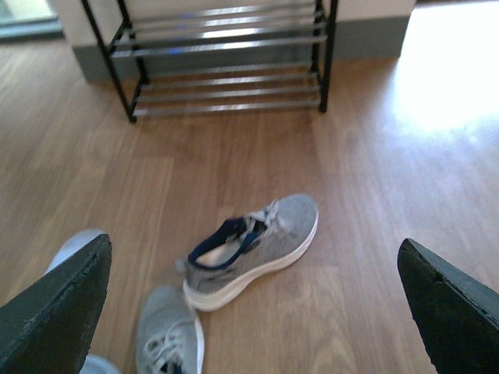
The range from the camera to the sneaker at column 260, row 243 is 55cm.
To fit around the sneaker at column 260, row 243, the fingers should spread 10cm.
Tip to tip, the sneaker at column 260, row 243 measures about 26cm.
